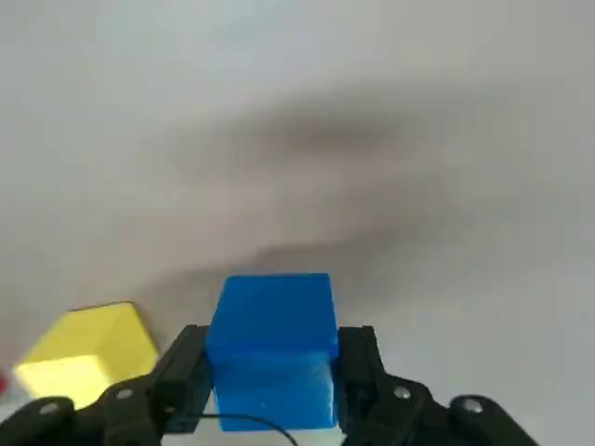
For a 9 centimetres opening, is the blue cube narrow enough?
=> Yes
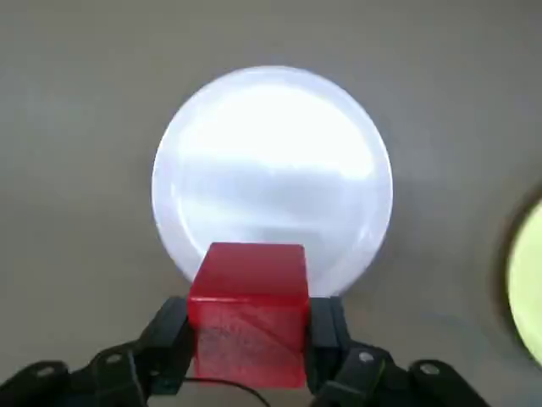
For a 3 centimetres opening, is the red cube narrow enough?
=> No
